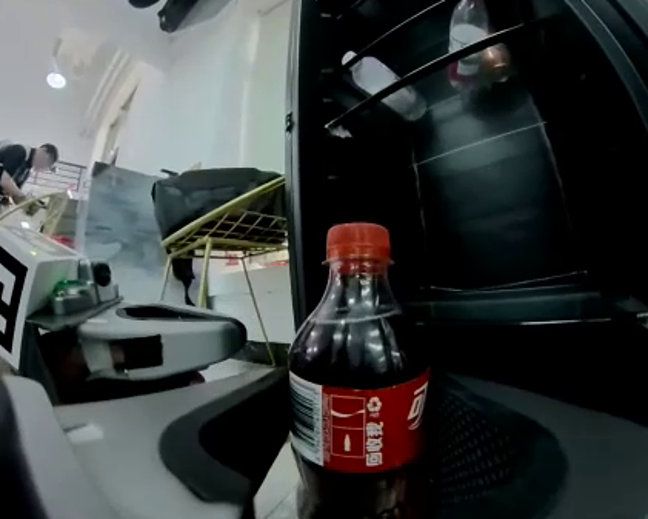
I want to know how far the soda bottle located at (356, 402) is from the camera. Give it in cm. No need to be exact.
7 cm.
Hey, which is nearer the camera, the fridge located at (521, 179) or the black bag located at (219, 196)?
The fridge.
Is pixel (237, 328) nearer than 20 cm to the camera or not? Write 1 for yes and 0 for no.
1
